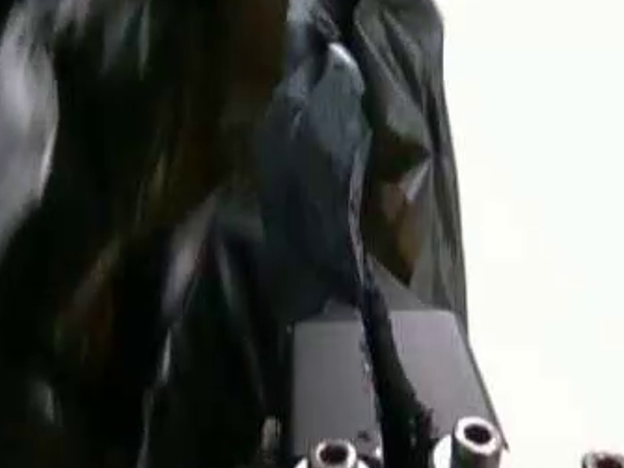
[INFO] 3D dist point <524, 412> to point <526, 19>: 35 cm
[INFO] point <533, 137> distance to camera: 60 cm
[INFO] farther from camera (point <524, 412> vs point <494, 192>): Point <494, 192>
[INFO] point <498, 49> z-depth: 67 cm
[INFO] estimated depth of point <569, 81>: 61 cm
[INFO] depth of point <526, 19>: 67 cm
